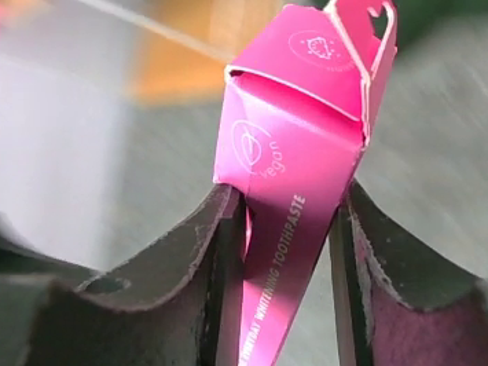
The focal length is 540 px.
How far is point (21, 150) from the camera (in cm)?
73.3
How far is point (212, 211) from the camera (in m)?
0.110
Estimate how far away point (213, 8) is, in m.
0.672
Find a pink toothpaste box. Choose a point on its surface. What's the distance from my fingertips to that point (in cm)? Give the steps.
Where the fingertips would meet: pixel (288, 181), depth ≈ 14.9 cm
Pink toothpaste box: pixel (305, 84), depth ≈ 10.8 cm
Forward = object depth - fingertip depth = 10.8 - 14.9 = -4.1 cm
Right of the fingertips ≈ 0.4 cm
Down from the fingertips ≈ -2.5 cm
Straight-line distance = √(forward² + right² + down²) = √((-4.1)² + 0.4² + (-2.5)²) = 4.8 cm
